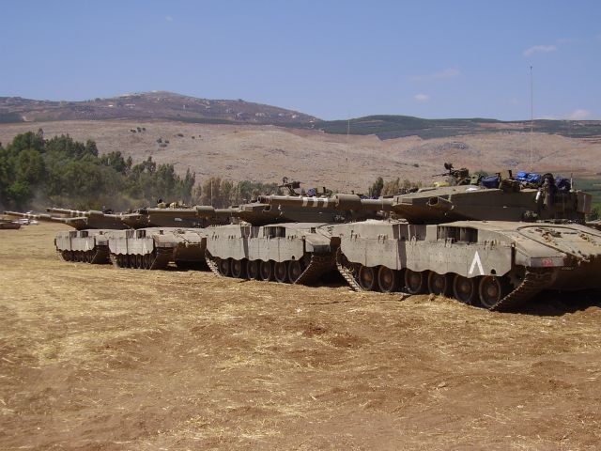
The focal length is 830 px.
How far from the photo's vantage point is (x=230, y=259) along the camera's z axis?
79.1ft

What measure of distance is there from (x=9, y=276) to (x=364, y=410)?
17.1 m

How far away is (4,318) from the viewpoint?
14.2 m

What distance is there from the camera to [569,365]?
1005 centimetres

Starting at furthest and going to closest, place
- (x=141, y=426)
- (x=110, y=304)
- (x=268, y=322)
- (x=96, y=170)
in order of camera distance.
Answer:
(x=96, y=170), (x=110, y=304), (x=268, y=322), (x=141, y=426)

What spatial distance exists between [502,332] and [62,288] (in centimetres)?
1085

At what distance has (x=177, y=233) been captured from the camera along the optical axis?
86.8 feet

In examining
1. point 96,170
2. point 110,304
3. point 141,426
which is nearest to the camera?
point 141,426

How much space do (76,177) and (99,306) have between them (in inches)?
2296

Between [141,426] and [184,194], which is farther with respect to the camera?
[184,194]

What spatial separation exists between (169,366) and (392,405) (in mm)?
3335

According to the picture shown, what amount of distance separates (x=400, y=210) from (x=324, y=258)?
2956mm

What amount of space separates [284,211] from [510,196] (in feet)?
24.3

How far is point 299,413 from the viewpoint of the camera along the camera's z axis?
319 inches

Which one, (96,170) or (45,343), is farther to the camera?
(96,170)

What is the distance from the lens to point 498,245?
14734 mm

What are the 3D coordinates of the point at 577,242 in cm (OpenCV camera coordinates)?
(500, 31, 1489)

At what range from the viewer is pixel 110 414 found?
8.20m

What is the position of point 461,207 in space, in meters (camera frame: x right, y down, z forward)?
(3.35, -0.38, 17.19)

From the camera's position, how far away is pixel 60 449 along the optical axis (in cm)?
710

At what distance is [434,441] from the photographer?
23.4ft

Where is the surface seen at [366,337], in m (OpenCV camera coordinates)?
(0.99, 1.67, 12.34)

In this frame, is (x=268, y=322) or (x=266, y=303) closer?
(x=268, y=322)
